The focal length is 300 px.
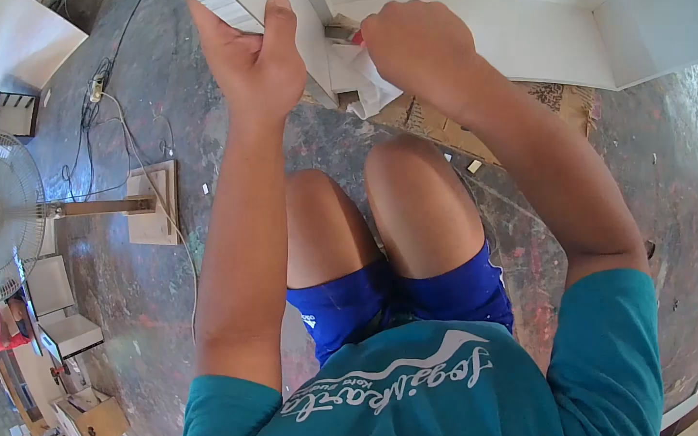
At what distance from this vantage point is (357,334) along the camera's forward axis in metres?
0.482

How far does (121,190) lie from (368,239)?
1235 millimetres

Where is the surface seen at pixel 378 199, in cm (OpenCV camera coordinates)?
(4.3, -2.8, 43.9)

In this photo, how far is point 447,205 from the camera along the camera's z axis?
0.406 meters

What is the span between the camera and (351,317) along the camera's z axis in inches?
18.92

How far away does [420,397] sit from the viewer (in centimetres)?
23.3

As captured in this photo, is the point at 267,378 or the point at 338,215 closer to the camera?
the point at 267,378

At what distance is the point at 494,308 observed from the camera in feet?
1.496

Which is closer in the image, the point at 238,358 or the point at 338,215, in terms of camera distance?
the point at 238,358

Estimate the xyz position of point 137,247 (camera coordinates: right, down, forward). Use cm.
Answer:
(-91.5, 12.1, 104.7)

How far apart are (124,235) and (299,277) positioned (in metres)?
1.119

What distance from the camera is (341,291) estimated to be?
18.88 inches

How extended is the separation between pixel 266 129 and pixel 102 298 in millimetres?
1729

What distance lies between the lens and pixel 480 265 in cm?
45.7

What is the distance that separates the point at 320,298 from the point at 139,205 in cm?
89.0

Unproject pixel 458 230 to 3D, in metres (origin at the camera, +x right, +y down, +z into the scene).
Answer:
(0.160, 0.017, 0.414)

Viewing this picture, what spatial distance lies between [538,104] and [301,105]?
2.410 ft

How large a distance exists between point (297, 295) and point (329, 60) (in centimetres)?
37.1

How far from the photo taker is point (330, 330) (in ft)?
1.613

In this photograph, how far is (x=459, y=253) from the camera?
42.4 centimetres
